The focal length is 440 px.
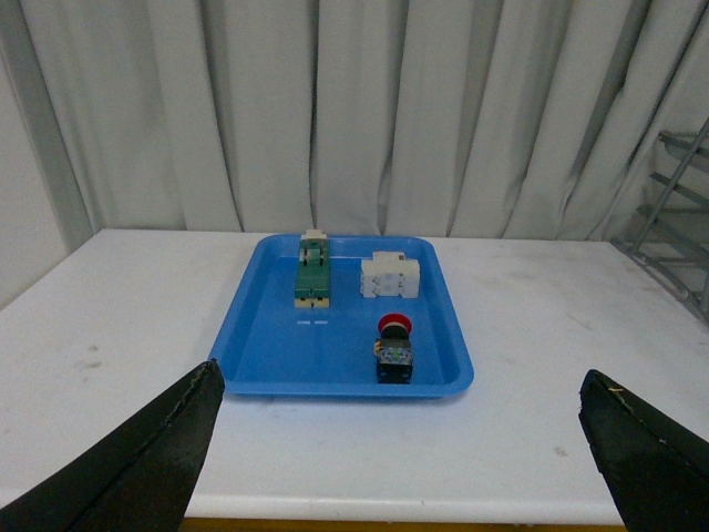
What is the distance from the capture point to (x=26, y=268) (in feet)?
2.02

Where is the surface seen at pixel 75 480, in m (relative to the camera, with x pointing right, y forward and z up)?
(-0.041, 0.064, -0.030)

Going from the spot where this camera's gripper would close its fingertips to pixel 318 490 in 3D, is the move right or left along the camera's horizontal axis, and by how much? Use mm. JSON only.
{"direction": "left", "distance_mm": 38}

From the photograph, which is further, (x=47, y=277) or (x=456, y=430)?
(x=47, y=277)

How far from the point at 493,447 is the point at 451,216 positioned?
428 mm

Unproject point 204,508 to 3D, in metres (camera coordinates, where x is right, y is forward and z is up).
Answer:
(-0.120, 0.351, -0.188)

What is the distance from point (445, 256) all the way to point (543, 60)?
0.31m

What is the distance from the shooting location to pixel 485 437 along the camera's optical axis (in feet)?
1.33

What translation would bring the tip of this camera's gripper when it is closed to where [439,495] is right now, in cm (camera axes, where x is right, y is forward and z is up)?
(6.0, 25.5, -16.0)

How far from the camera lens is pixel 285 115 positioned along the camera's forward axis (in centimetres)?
63.3

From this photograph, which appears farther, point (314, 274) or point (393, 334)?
point (314, 274)

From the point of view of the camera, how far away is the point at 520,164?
68.2 cm

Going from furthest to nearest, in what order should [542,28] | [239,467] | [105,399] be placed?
[542,28] → [105,399] → [239,467]

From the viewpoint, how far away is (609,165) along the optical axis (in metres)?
0.66

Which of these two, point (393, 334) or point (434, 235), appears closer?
point (393, 334)

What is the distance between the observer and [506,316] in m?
0.57

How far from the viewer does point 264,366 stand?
0.48 m

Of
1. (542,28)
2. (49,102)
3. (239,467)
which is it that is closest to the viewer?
(239,467)

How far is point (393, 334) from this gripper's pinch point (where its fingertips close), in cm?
38.2

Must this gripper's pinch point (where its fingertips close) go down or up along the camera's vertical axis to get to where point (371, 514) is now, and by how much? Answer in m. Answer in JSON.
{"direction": "down", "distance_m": 0.172}

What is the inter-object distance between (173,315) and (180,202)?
25.1cm

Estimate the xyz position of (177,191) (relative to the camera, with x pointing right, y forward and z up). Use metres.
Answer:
(-0.290, 0.726, 0.134)

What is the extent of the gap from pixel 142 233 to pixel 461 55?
0.59 meters

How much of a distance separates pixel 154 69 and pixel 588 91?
1.988 ft

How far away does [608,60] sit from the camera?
0.58 meters

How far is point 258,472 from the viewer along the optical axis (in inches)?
14.64
